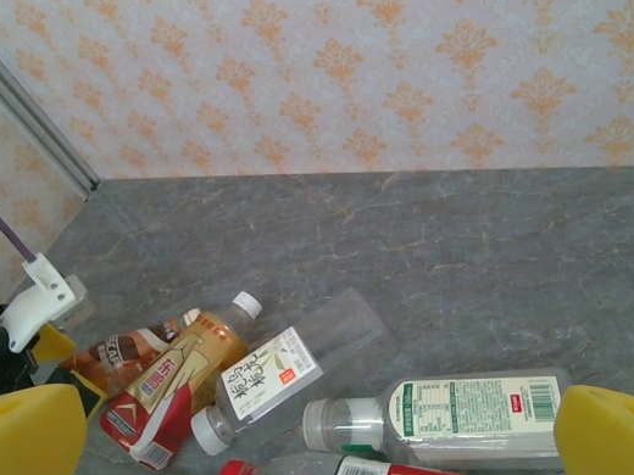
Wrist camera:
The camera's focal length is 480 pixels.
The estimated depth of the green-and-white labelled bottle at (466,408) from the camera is 334 mm.
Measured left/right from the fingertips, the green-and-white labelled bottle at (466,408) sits 104 mm to the right.
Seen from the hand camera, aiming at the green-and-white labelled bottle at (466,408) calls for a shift down.
